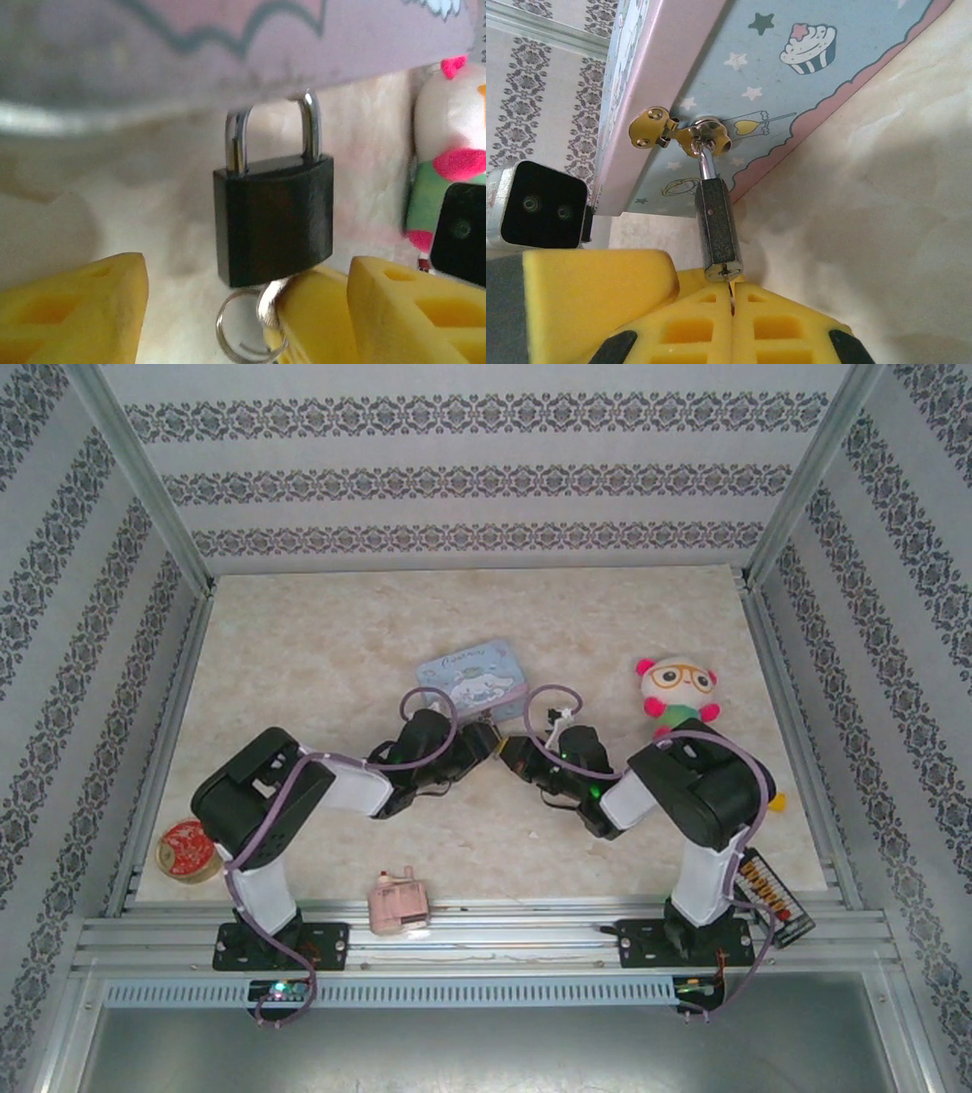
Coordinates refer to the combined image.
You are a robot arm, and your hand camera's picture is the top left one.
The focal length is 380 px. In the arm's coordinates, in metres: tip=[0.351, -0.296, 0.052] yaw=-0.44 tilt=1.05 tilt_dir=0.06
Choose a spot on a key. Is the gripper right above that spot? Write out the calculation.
Key: at (270, 306)
Where the gripper would land: (243, 271)
Gap right in the picture ≈ 0.014 m
Gap up in the picture ≈ -0.015 m
Picture right, in the arm's axes = (cos(yaw), sin(yaw)) = (cos(-0.44), sin(-0.44)) = (0.905, -0.426)
Picture up, in the arm's axes = (-sin(yaw), cos(yaw)) = (0.426, 0.905)
Move = gap right * picture right + gap up * picture up = 0.014 * (0.905, -0.426) + (-0.015) * (0.426, 0.905) = (0.006, -0.020) m
Goal = tip + move = (0.351, -0.296) + (0.006, -0.020) = (0.357, -0.316) m
Length of the move = sqrt(0.006^2 + (-0.020)^2) = 0.021 m
Lined up (within 0.02 m)? 0.021 >= 0.02, so no
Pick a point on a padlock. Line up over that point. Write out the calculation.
Padlock: at (273, 223)
Where the gripper would land: (243, 271)
Gap right in the picture ≈ 0.004 m
Gap up in the picture ≈ 0.012 m
Picture right, in the arm's axes = (cos(yaw), sin(yaw)) = (cos(-0.44), sin(-0.44)) = (0.905, -0.426)
Picture up, in the arm's axes = (-sin(yaw), cos(yaw)) = (0.426, 0.905)
Move = gap right * picture right + gap up * picture up = 0.004 * (0.905, -0.426) + 0.012 * (0.426, 0.905) = (0.009, 0.009) m
Goal = tip + move = (0.351, -0.296) + (0.009, 0.009) = (0.360, -0.287) m
Length of the move = sqrt(0.009^2 + 0.009^2) = 0.013 m
Lined up before the move (within 0.02 m)? 0.013 < 0.02, so yes
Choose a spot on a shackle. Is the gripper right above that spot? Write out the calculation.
Shackle: at (309, 126)
Where the gripper would land: (243, 271)
Gap right in the picture ≈ 0.016 m
Gap up in the picture ≈ 0.035 m
Picture right, in the arm's axes = (cos(yaw), sin(yaw)) = (cos(-0.44), sin(-0.44)) = (0.905, -0.426)
Picture up, in the arm's axes = (-sin(yaw), cos(yaw)) = (0.426, 0.905)
Move = gap right * picture right + gap up * picture up = 0.016 * (0.905, -0.426) + 0.035 * (0.426, 0.905) = (0.029, 0.025) m
Goal = tip + move = (0.351, -0.296) + (0.029, 0.025) = (0.380, -0.271) m
Length of the move = sqrt(0.029^2 + 0.025^2) = 0.038 m
Lined up (within 0.02 m)? 0.038 >= 0.02, so no
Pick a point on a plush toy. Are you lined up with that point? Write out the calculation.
Plush toy: at (460, 141)
Where the gripper would land: (243, 271)
Gap right in the picture ≈ 0.300 m
Gap up in the picture ≈ 0.022 m
Picture right, in the arm's axes = (cos(yaw), sin(yaw)) = (cos(-0.44), sin(-0.44)) = (0.905, -0.426)
Picture up, in the arm's axes = (-sin(yaw), cos(yaw)) = (0.426, 0.905)
Move = gap right * picture right + gap up * picture up = 0.300 * (0.905, -0.426) + 0.022 * (0.426, 0.905) = (0.281, -0.108) m
Goal = tip + move = (0.351, -0.296) + (0.281, -0.108) = (0.632, -0.404) m
Length of the move = sqrt(0.281^2 + (-0.108)^2) = 0.301 m
Lined up (within 0.02 m)? 0.301 >= 0.02, so no
